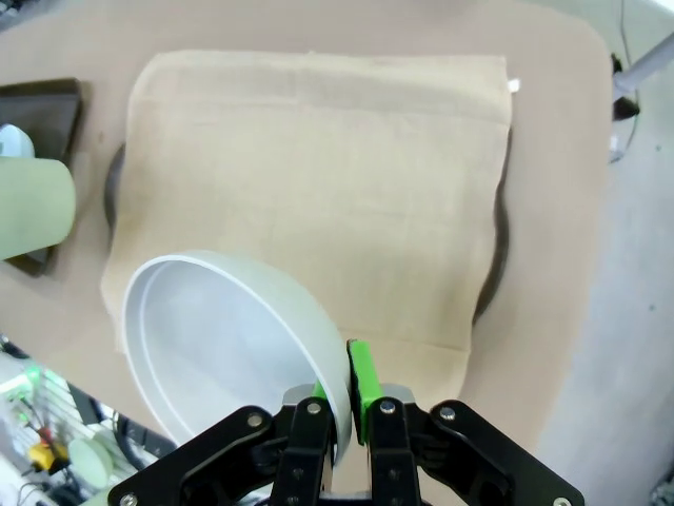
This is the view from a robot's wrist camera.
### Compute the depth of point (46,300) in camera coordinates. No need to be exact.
44 cm

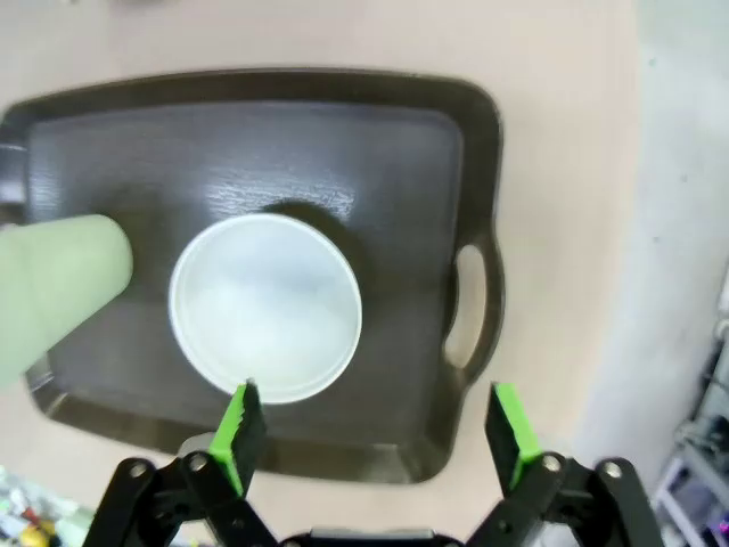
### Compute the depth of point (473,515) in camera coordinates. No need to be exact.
35 cm

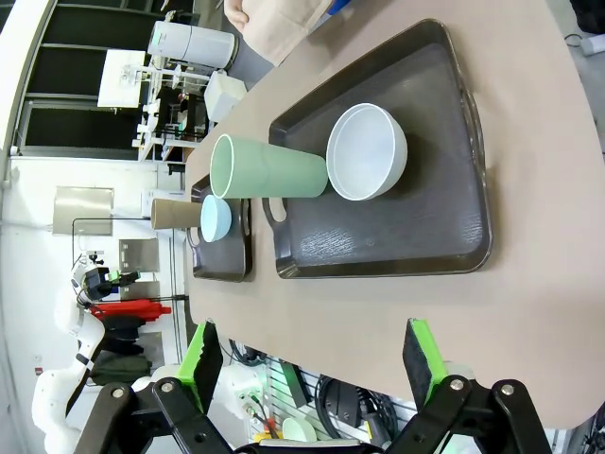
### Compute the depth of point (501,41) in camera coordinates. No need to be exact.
28 cm

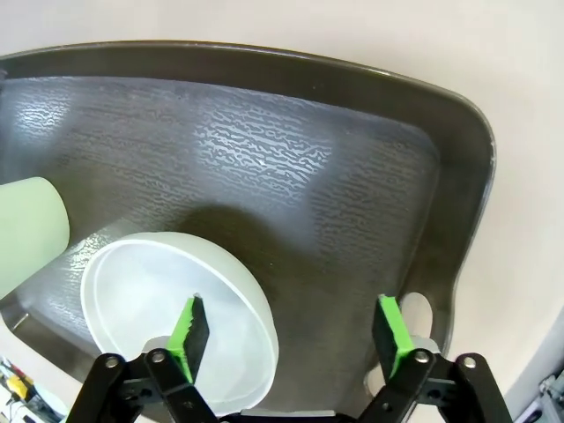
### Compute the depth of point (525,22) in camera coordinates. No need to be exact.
11 cm

